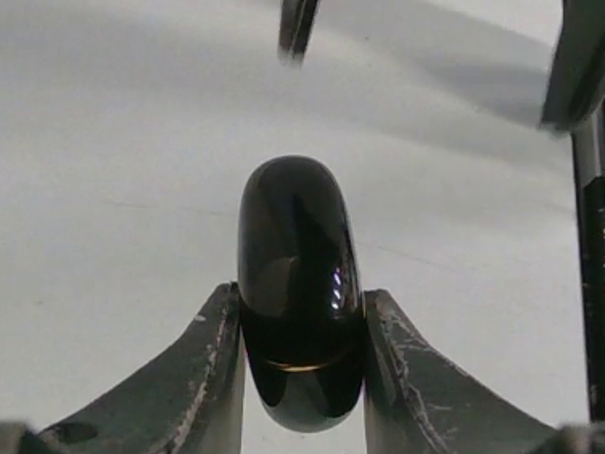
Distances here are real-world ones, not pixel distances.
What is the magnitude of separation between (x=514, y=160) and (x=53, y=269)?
1.106 feet

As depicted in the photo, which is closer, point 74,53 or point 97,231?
point 97,231

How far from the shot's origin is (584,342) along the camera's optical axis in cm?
46.8

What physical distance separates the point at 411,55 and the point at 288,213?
44.6cm

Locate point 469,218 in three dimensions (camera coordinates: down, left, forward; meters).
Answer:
(-0.006, -0.118, 0.489)

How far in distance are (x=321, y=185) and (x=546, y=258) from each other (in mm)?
395

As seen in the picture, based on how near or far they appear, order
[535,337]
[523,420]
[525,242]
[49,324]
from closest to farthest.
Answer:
[523,420]
[49,324]
[535,337]
[525,242]

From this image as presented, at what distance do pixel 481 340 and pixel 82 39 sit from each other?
1.093 feet

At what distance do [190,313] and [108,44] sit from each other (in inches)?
7.86

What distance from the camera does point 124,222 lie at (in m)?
0.419

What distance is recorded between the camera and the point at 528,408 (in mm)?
434

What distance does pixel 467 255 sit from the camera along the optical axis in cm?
47.4

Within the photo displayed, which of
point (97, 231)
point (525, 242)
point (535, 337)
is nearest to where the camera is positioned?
point (97, 231)

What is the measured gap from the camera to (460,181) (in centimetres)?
50.2

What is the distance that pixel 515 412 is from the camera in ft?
0.273

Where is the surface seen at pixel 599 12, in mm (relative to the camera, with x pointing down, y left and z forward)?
(-39, -54, 123)

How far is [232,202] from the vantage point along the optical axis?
0.444 m

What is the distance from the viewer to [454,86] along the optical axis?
542 mm

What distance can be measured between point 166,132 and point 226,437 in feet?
1.249

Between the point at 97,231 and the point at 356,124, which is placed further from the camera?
the point at 356,124

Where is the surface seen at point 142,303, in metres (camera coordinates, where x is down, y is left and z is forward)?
(0.044, 0.091, 0.399)

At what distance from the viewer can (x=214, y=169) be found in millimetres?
452

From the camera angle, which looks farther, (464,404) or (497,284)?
(497,284)
